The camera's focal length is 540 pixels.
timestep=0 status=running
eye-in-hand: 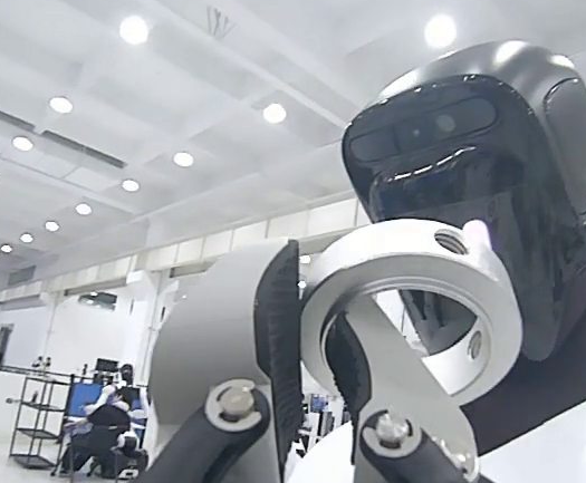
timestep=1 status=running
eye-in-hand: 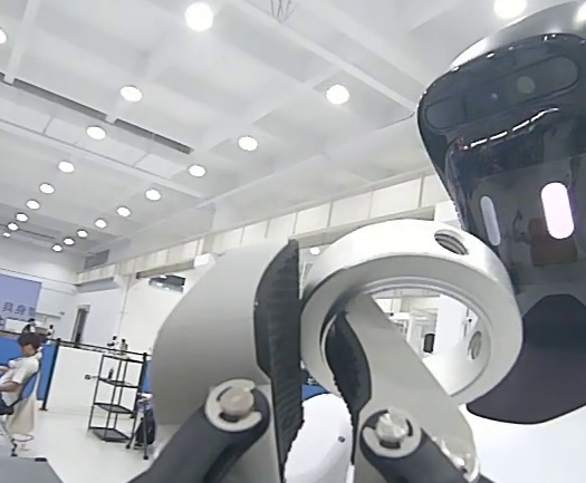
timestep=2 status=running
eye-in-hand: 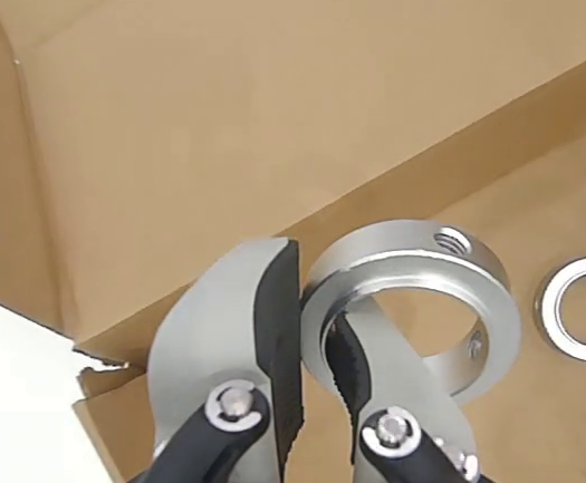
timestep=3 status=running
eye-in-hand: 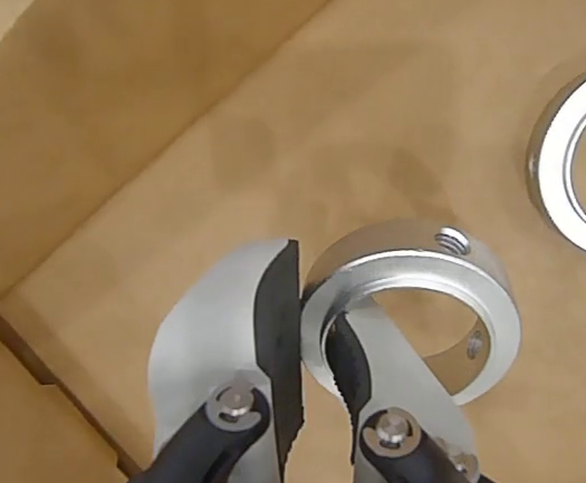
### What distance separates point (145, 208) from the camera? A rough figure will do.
Roughly 7 in

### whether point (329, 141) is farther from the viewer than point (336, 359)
Yes

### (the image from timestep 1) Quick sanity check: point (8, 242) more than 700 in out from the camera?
No

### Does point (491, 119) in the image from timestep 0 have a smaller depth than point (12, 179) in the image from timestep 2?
No

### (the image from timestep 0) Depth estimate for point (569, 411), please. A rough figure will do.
Roughly 13 in

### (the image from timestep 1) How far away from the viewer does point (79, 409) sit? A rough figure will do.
Roughly 243 in

